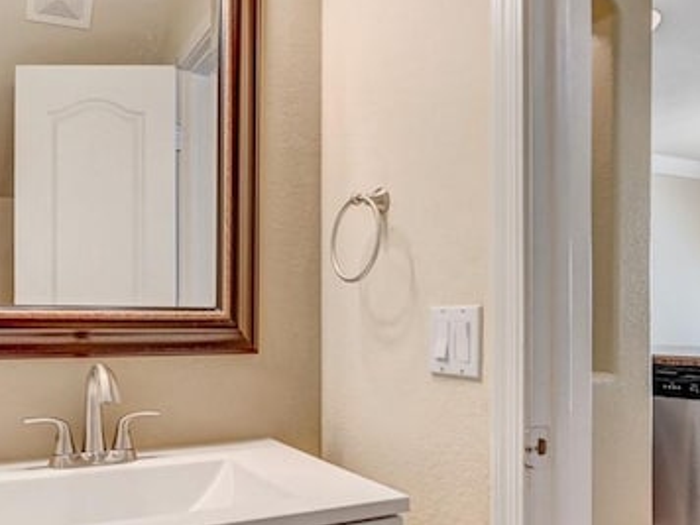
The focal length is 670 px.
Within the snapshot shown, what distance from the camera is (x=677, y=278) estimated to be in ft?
20.6

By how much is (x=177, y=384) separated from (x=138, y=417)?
0.37ft

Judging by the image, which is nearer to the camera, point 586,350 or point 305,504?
point 305,504

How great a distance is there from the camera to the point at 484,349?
3.60 ft

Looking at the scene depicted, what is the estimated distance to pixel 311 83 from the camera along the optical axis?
63.2 inches

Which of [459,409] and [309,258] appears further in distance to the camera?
[309,258]

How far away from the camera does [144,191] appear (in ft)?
4.53

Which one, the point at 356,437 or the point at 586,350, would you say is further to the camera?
the point at 356,437

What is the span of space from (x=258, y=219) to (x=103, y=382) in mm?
509

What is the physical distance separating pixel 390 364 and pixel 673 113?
4343 mm

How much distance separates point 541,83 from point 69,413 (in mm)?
1024

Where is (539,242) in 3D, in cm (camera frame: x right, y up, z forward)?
(28, 3, 107)

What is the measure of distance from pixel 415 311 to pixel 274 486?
0.41 m

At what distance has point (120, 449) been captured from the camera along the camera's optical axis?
48.7 inches

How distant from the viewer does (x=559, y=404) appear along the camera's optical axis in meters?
1.08

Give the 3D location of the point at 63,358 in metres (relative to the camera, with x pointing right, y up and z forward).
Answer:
(-0.56, -0.19, 1.25)

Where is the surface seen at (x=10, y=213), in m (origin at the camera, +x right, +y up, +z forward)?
(-0.66, 0.10, 1.24)

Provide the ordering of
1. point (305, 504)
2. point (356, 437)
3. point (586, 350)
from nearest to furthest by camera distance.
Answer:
point (305, 504) < point (586, 350) < point (356, 437)

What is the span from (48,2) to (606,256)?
5.02 ft

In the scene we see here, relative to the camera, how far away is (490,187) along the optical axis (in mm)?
1109

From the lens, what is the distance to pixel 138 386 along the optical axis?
1.33 metres

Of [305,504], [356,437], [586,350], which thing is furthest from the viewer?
[356,437]

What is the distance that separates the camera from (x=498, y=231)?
3.56 ft
